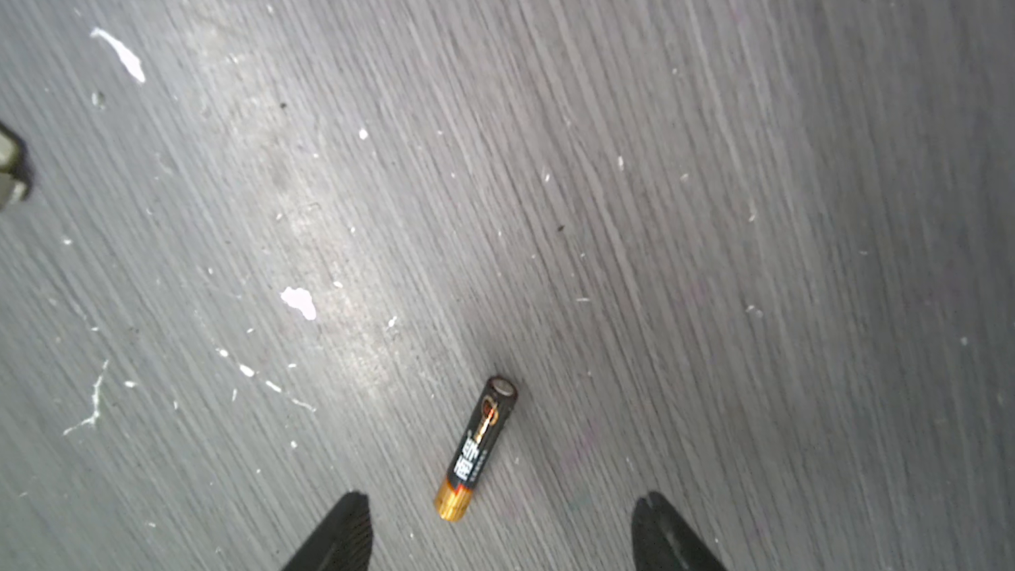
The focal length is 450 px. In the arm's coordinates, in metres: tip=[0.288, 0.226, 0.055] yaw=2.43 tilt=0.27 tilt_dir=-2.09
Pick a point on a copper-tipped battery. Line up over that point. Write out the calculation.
Copper-tipped battery: pixel (495, 404)
Going straight down, the gripper lands at: (505, 420)
Offset right in the image ≈ -0.003 m
Offset up in the image ≈ 0.005 m
Image right, in the arm's axes = (cos(yaw), sin(yaw)) = (cos(2.43), sin(2.43)) = (-0.757, 0.653)
Image up, in the arm's axes = (-sin(yaw), cos(yaw)) = (-0.653, -0.757)
Move = offset right · image right + offset up · image up = -0.003 · (-0.757, 0.653) + 0.005 · (-0.653, -0.757) = (-0.001, -0.006) m
Target = tip + move = (0.288, 0.226) + (-0.001, -0.006) = (0.287, 0.220) m
Length of the move = √((-0.001)² + (-0.006)²) = 0.006 m
Lined up already (within 0.02 m)? 0.006 < 0.02, so yes
